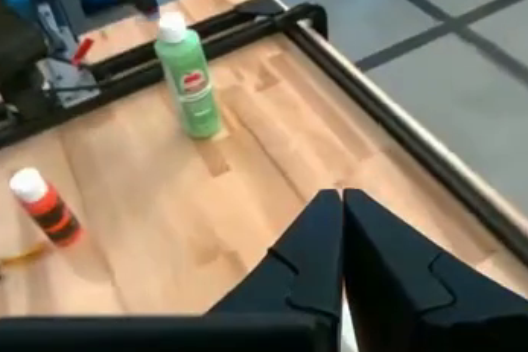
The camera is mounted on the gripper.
<question>How wide is the green bottle at <178, 49> where the fingers would close on it (mm)?</question>
<answer>The real-world width of the green bottle at <178, 49> is close to 48 millimeters.</answer>
<question>What's the z-distance of the green bottle at <178, 49> from the camera (mm)?</question>
<answer>Seen from the camera, the green bottle at <178, 49> lies at a depth of 534 millimeters.</answer>
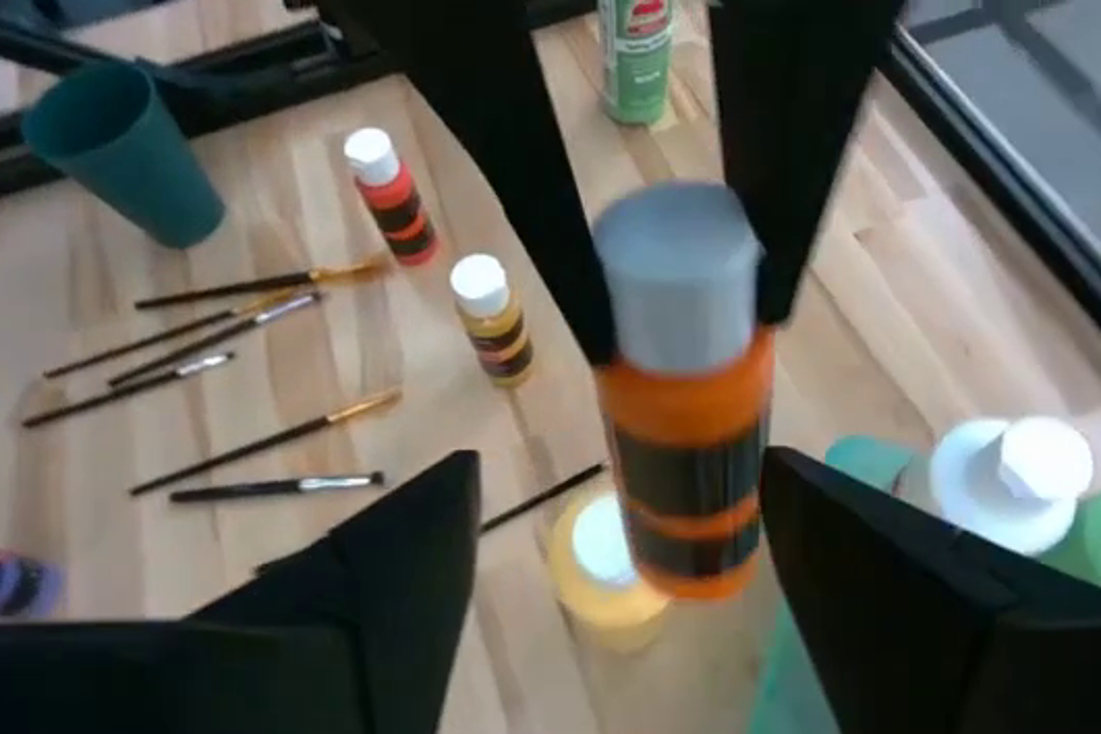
<question>How wide is the orange bottle at <685, 386> where the fingers would close on it (mm)?</question>
<answer>The real-world width of the orange bottle at <685, 386> is close to 31 millimeters.</answer>
<question>What's the z-distance of the red paint bottle at <384, 179> from the camera (mm)?</question>
<answer>Seen from the camera, the red paint bottle at <384, 179> lies at a depth of 400 millimeters.</answer>
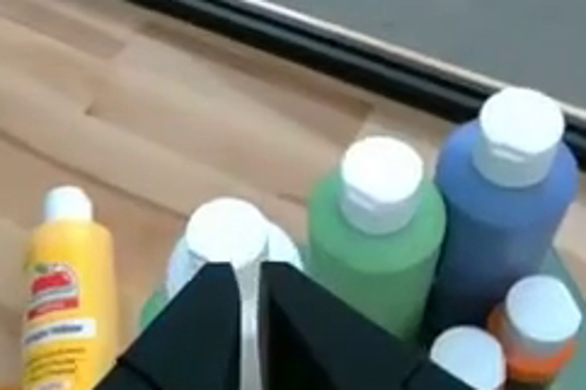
<question>How wide is the cap at <521, 115> where the fingers would close on it (mm)?</question>
<answer>The real-world width of the cap at <521, 115> is close to 25 millimeters.</answer>
<question>What's the z-distance of the cap at <521, 115> from the camera (mm)?</question>
<answer>Seen from the camera, the cap at <521, 115> lies at a depth of 267 millimeters.</answer>
